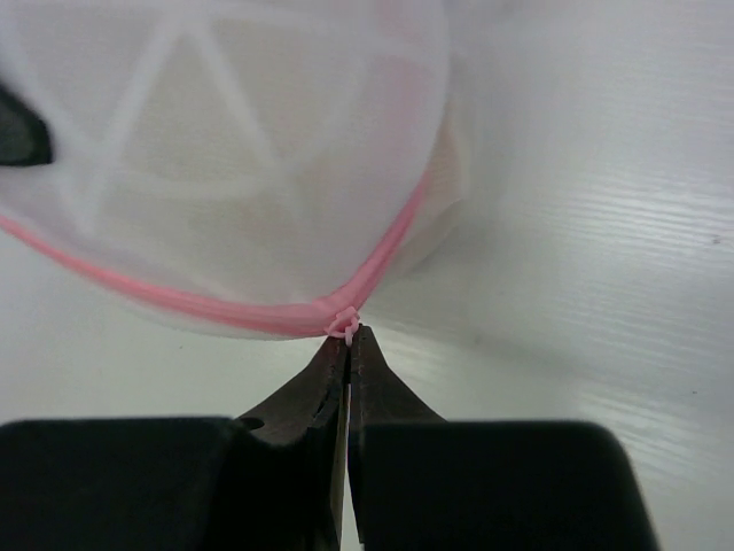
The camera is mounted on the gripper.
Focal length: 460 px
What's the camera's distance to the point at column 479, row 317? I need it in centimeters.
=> 22.0
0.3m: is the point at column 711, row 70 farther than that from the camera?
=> no
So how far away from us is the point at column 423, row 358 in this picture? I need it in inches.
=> 9.1
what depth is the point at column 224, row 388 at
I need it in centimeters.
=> 27.3
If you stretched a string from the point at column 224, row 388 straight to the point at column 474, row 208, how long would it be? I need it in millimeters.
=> 179
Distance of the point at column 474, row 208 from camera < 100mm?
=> no
